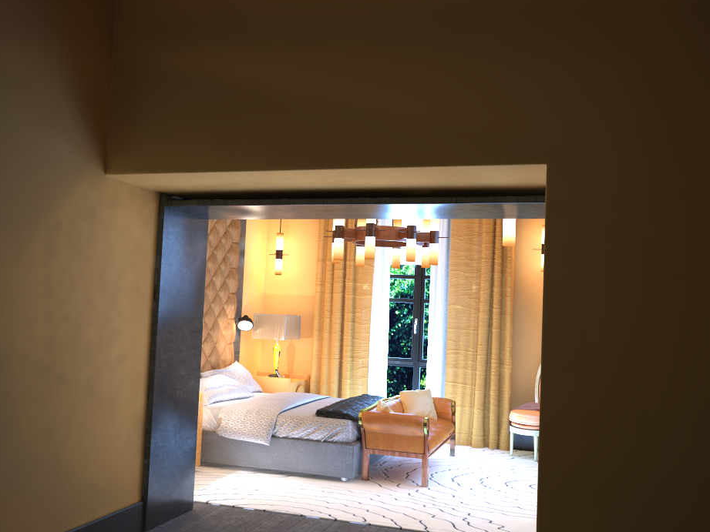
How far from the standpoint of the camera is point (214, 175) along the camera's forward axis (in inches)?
153

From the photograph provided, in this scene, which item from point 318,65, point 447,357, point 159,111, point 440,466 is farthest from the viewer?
point 447,357

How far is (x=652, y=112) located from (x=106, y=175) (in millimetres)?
2952

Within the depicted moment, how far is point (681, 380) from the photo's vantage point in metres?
3.00

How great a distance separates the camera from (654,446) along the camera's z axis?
3.01 metres

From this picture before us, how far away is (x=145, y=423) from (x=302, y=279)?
448 cm

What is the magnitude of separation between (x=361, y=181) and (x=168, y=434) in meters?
2.19

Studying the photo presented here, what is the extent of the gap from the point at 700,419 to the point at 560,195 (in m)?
1.17

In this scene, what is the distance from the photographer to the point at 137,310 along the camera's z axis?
4319 millimetres

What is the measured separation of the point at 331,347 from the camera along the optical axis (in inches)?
329

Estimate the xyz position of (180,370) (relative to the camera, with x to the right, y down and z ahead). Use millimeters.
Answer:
(-1208, 724, 4720)

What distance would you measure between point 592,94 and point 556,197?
51 cm

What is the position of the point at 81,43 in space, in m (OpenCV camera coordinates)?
(-1.50, -1.22, 3.81)

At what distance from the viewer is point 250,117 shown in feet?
12.3

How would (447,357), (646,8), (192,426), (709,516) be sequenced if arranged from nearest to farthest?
(709,516) → (646,8) → (192,426) → (447,357)

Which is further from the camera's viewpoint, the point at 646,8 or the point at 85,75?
the point at 85,75

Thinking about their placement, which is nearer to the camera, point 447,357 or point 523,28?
point 523,28

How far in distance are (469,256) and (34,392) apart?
17.9ft

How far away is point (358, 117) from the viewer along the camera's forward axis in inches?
141

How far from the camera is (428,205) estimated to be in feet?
13.3

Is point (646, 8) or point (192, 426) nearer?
point (646, 8)

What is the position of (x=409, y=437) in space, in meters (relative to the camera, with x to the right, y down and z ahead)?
(0.47, 1.48, 5.86)

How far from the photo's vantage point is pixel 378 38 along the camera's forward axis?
11.7 feet
